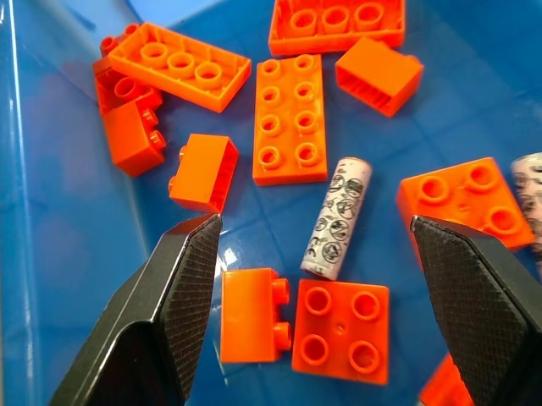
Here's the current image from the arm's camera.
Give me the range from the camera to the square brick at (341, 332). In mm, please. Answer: The depth is 114mm.
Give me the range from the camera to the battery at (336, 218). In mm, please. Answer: The depth is 130mm.
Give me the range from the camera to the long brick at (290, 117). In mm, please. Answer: The depth is 154mm.
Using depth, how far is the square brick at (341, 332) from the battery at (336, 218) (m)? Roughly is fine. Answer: That's roughly 0.04m.
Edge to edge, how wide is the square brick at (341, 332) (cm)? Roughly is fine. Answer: 3cm wide.
